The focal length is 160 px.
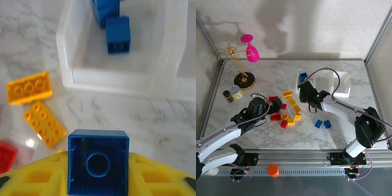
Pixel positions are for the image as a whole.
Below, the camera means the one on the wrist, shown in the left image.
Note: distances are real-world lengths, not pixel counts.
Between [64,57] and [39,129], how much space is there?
0.10 meters

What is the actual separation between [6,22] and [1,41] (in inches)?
1.44

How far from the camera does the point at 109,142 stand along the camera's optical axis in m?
0.09

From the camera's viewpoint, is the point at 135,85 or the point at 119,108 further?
the point at 119,108

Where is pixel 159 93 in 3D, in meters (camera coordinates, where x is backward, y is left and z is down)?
(-0.190, -0.073, -0.005)

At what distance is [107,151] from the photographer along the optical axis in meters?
0.09

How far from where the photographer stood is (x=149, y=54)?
236 millimetres

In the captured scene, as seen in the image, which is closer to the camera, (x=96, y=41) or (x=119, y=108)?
(x=119, y=108)

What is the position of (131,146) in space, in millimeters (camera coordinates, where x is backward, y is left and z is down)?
(-208, -44, 62)

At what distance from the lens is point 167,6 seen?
16.3 centimetres

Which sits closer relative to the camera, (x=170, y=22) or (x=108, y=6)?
(x=170, y=22)

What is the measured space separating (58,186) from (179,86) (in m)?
0.16

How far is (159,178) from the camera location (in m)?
0.07

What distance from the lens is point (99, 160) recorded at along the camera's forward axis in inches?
3.51

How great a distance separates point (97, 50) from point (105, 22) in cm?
4.3

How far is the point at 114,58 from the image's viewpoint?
24.1 cm

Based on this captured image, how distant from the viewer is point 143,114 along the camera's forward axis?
217 millimetres
